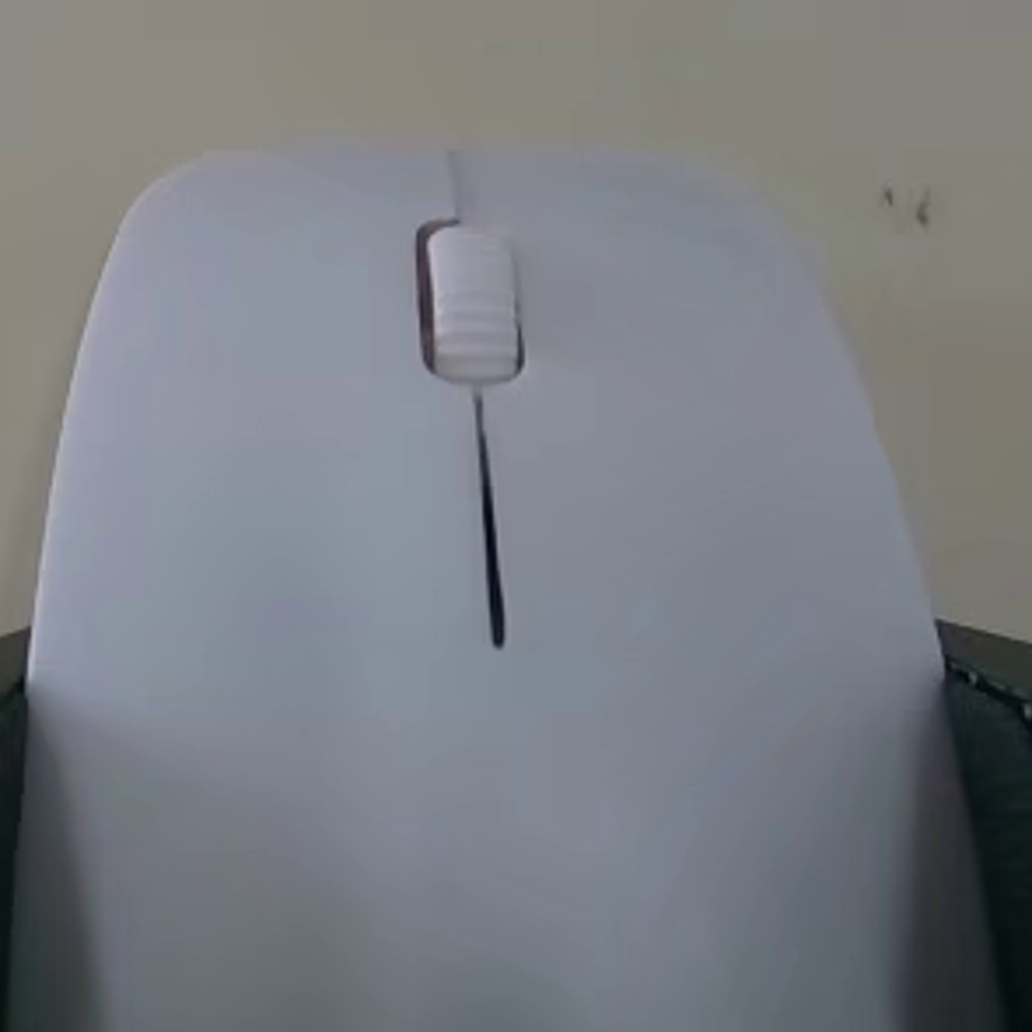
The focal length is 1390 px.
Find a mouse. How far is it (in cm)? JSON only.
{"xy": [505, 1005], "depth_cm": 7.2}
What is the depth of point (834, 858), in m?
0.077
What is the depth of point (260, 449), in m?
0.091
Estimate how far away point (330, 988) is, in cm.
7.2
